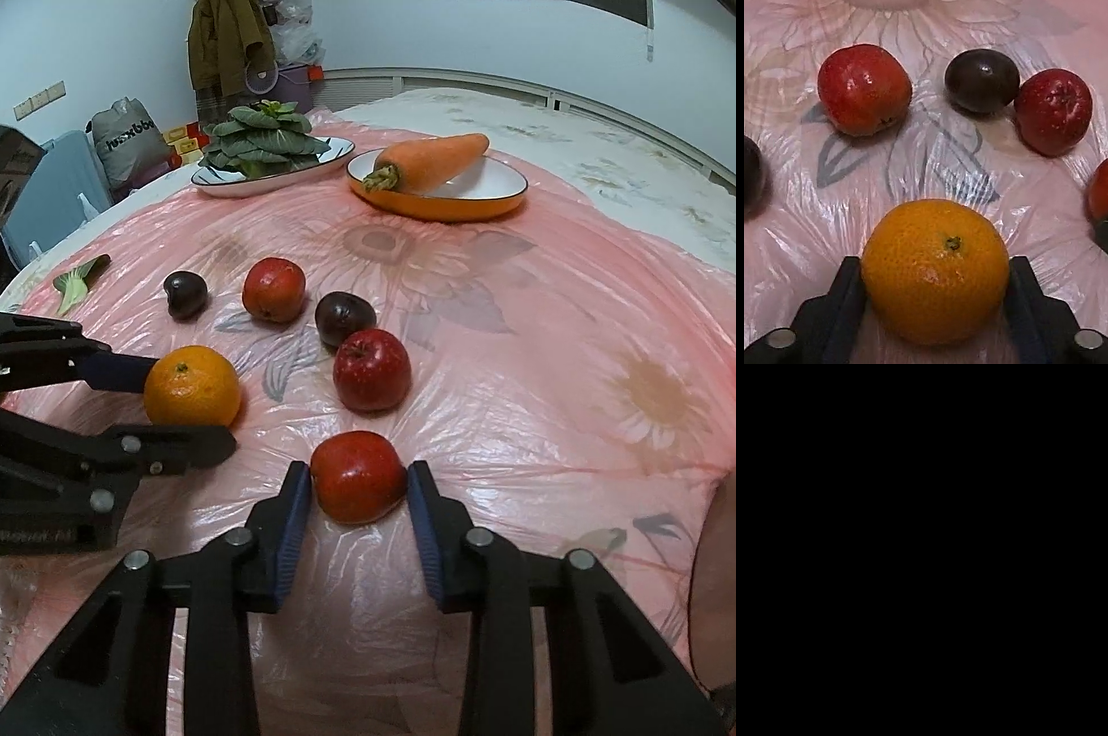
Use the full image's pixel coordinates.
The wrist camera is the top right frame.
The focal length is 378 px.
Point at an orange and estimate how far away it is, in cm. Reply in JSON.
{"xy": [935, 271], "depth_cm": 9.5}
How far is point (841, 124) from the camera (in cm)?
13.2
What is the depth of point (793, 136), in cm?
13.8
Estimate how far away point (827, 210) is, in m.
0.127
